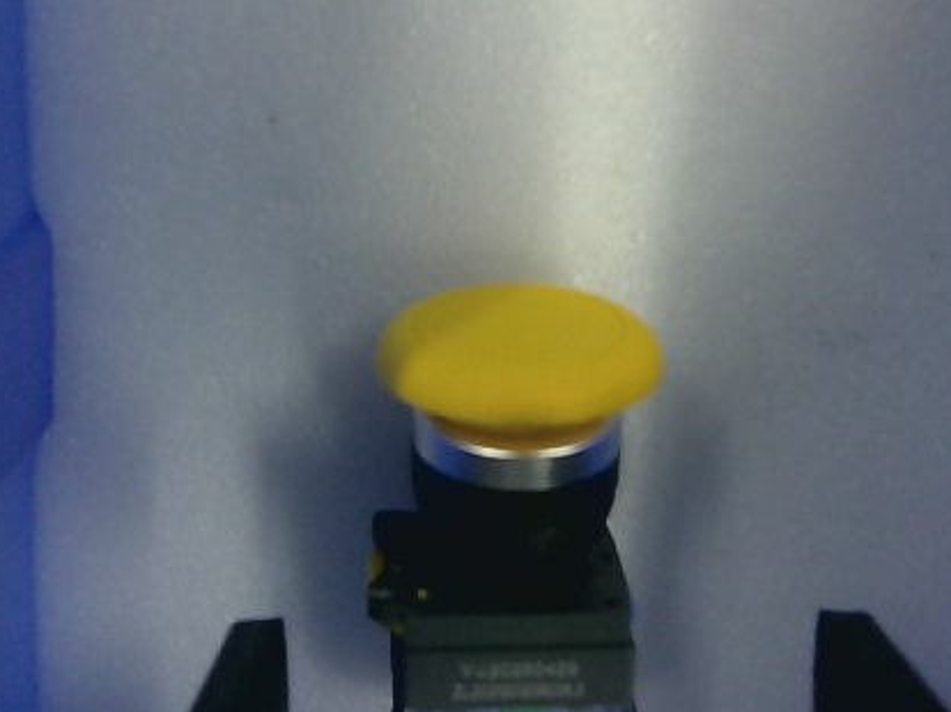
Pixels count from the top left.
Measured end to end, the yellow button at [538, 364] is approximately 4.4 cm.
